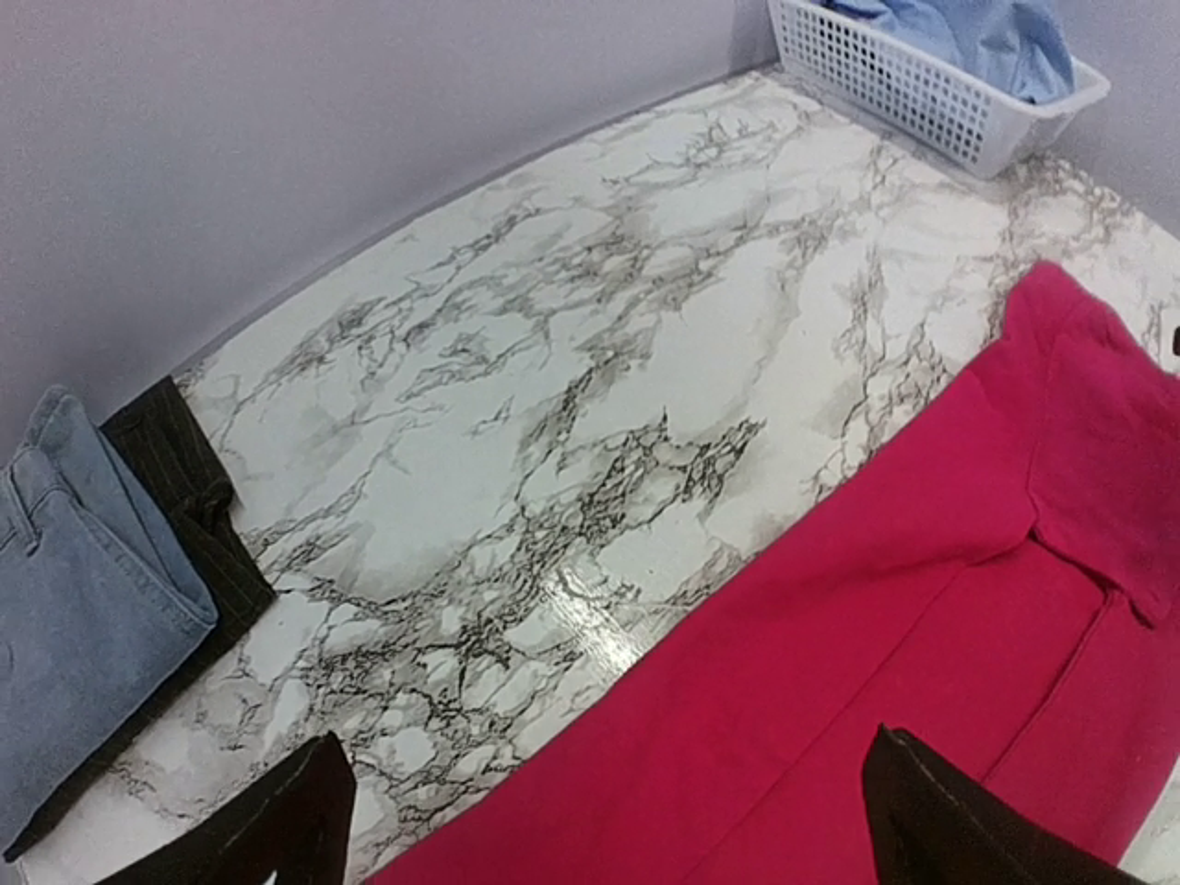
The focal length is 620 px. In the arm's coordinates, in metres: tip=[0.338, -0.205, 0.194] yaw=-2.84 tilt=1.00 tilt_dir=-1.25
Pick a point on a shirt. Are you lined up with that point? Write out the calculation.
Shirt: at (959, 629)
Going straight down, the gripper lands at: (623, 797)
Offset right in the image ≈ 0.172 m
Offset up in the image ≈ 0.065 m
Image right, in the arm's axes = (cos(yaw), sin(yaw)) = (cos(-2.84), sin(-2.84)) = (-0.955, -0.297)
Image up, in the arm's axes = (-sin(yaw), cos(yaw)) = (0.297, -0.955)
Move = offset right · image right + offset up · image up = 0.172 · (-0.955, -0.297) + 0.065 · (0.297, -0.955) = (-0.145, -0.113) m
Target = tip + move = (0.338, -0.205) + (-0.145, -0.113) = (0.193, -0.318) m
Distance to move = √((-0.145)² + (-0.113)²) = 0.184 m
Lined up (within 0.02 m)? 0.184 ≥ 0.02, so no
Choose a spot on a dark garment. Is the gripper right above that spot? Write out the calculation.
Dark garment: at (187, 500)
Going straight down, the gripper lands at: (623, 797)
Offset right in the image ≈ -0.251 m
Offset up in the image ≈ 0.140 m
Image right, in the arm's axes = (cos(yaw), sin(yaw)) = (cos(-2.84), sin(-2.84)) = (-0.955, -0.297)
Image up, in the arm's axes = (-sin(yaw), cos(yaw)) = (0.297, -0.955)
Move = offset right · image right + offset up · image up = -0.251 · (-0.955, -0.297) + 0.140 · (0.297, -0.955) = (0.281, -0.059) m
Target = tip + move = (0.338, -0.205) + (0.281, -0.059) = (0.619, -0.264) m
Distance to move = √(0.281² + (-0.059)²) = 0.287 m
Lined up (within 0.02 m)? 0.287 ≥ 0.02, so no
